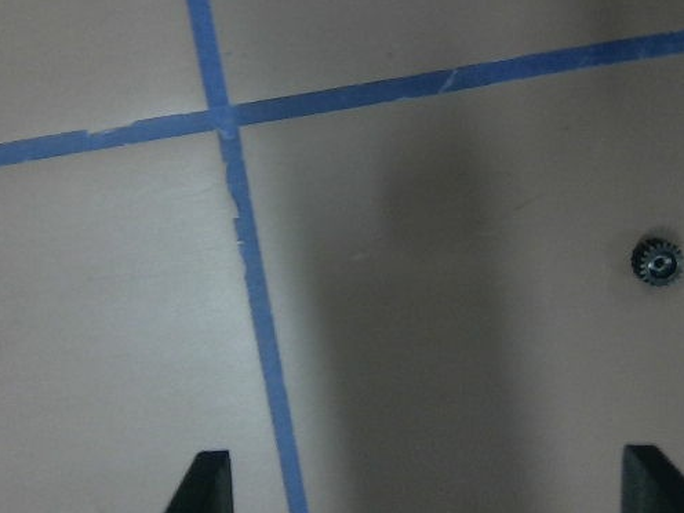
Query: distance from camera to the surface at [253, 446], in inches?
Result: 13.1 inches
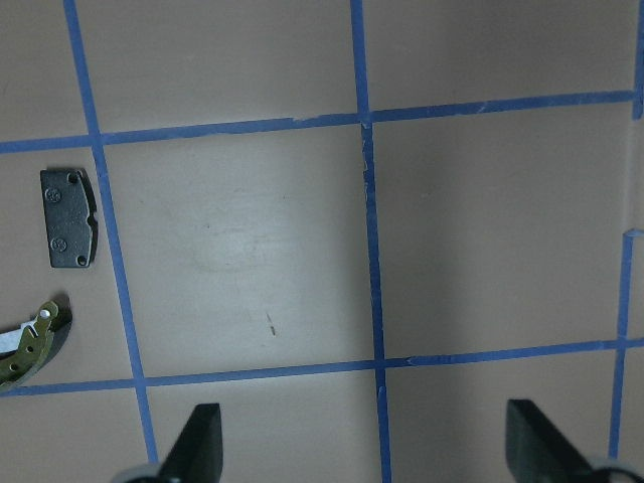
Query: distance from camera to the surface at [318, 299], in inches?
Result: 17.7 inches
